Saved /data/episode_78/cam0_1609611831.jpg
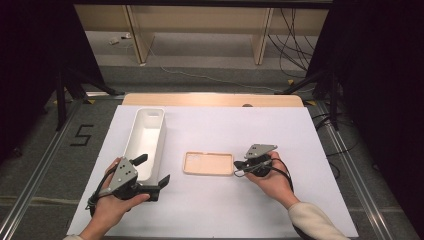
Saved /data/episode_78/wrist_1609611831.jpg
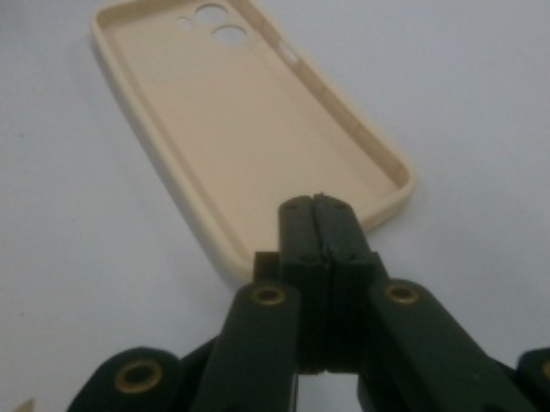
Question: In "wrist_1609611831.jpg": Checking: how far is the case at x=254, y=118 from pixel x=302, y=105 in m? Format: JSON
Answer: {"estimate_m": 0.024}

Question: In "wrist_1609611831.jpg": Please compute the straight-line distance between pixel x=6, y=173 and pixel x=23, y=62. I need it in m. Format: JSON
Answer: {"estimate_m": 0.067}

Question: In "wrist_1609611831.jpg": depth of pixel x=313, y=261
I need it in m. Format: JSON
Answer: {"estimate_m": 0.076}

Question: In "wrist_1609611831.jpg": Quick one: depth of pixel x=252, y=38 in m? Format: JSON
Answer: {"estimate_m": 0.211}

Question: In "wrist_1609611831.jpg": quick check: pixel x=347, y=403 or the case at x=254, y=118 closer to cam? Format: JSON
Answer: {"estimate": "pixel x=347, y=403"}

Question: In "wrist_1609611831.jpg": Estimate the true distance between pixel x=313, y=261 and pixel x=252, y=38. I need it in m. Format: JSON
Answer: {"estimate_m": 0.168}

